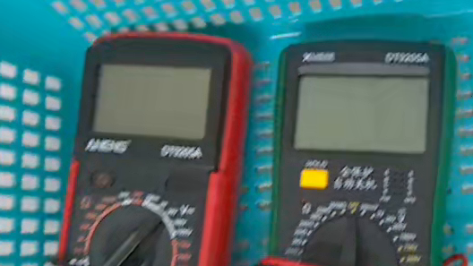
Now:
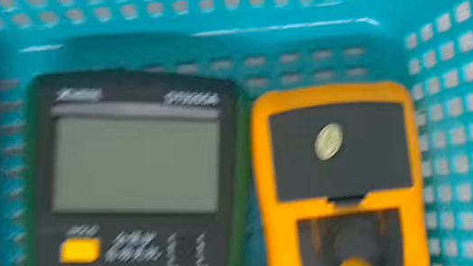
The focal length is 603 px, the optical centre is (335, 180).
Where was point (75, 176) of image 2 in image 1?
[312, 121]
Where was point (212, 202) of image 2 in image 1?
[421, 145]
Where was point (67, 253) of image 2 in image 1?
[304, 180]
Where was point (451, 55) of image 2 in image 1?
out of view
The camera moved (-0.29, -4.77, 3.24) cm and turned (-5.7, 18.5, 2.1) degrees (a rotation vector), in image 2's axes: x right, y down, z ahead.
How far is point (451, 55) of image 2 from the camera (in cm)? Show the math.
Match in image 1: out of view, so can't triangulate
Depth by eye ≈ 23.5 cm
